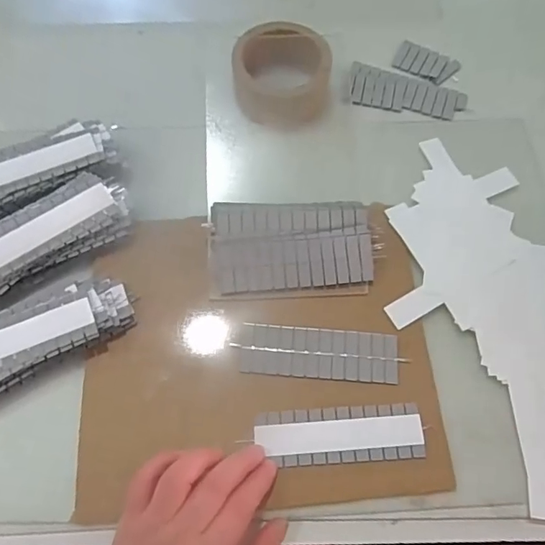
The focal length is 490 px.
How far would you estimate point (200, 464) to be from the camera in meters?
0.32

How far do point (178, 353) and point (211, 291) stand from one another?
5.6 centimetres

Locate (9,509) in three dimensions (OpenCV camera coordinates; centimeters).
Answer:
(-18.8, 17.0, 34.8)

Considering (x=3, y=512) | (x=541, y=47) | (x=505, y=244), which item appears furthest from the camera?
(x=541, y=47)

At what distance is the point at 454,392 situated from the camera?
385mm

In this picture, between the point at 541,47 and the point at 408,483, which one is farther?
the point at 541,47

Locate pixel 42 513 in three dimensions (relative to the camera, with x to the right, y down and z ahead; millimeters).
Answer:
(-164, 172, 347)

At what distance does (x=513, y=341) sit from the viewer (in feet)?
1.30

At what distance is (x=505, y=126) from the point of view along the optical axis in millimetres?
488

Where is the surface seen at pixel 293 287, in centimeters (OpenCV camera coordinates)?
(1.8, 1.2, 40.7)

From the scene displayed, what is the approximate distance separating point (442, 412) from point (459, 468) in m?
0.04

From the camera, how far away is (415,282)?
1.362 ft

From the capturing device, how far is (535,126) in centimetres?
48.6

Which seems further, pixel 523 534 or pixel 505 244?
pixel 505 244

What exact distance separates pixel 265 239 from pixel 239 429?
0.15m

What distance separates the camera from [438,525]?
354mm

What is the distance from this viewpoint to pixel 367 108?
499 mm

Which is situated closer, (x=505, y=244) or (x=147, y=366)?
(x=147, y=366)

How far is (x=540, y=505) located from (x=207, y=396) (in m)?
0.26

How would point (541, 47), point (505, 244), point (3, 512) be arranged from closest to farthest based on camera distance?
point (3, 512) < point (505, 244) < point (541, 47)

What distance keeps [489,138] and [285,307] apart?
0.895 ft

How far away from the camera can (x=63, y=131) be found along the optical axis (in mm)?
438

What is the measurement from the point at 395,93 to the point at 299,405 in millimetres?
335
